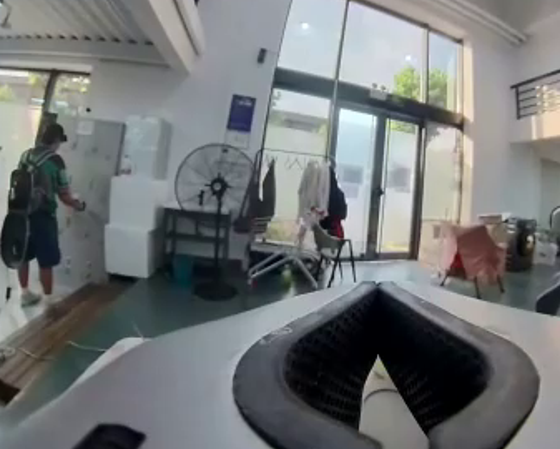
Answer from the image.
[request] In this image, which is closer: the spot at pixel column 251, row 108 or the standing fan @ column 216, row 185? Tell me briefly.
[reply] The nearer one is the standing fan @ column 216, row 185.
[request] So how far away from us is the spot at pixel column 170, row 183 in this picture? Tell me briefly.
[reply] Maybe 312 centimeters.
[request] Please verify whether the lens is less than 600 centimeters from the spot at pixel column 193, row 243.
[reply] yes
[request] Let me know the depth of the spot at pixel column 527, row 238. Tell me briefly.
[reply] The depth is 280 centimeters.
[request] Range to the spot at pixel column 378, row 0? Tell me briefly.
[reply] 293 centimeters.
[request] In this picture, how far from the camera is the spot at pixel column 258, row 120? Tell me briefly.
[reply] Estimated at 308 centimeters.
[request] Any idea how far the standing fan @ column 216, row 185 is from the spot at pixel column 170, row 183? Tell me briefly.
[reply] Best guess: 100 centimeters.
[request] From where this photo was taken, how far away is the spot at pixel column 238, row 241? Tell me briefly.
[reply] Around 327 centimeters.
